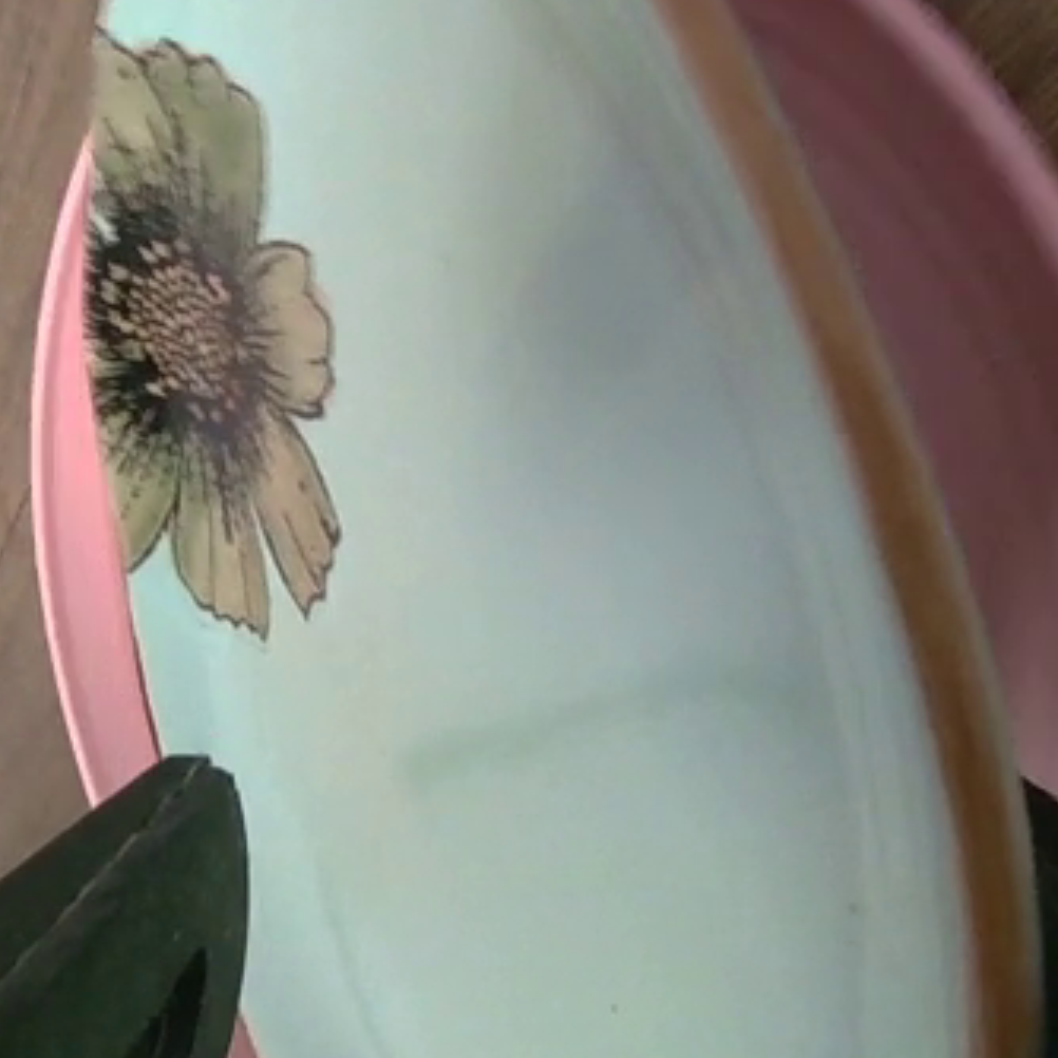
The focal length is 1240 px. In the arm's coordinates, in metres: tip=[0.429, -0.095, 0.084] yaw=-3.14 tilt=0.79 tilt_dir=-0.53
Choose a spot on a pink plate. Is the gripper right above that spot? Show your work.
Pink plate: at (1002, 318)
Spot straight below the gripper: (955, 647)
Gap right in the image ≈ 0.006 m
Gap up in the image ≈ 0.039 m
Image right, in the arm's axes = (cos(yaw), sin(yaw)) = (cos(-3.14), sin(-3.14)) = (-1.000, -0.002)
Image up, in the arm's axes = (-sin(yaw), cos(yaw)) = (0.002, -1.000)
Move = gap right * image right + gap up * image up = 0.006 * (-1.000, -0.002) + 0.039 * (0.002, -1.000) = (-0.006, -0.039) m
Goal = tip + move = (0.429, -0.095) + (-0.006, -0.039) = (0.423, -0.134) m
Length of the move = sqrt((-0.006)^2 + (-0.039)^2) = 0.039 m
Lined up (within 0.02 m)? 0.039 >= 0.02, so no
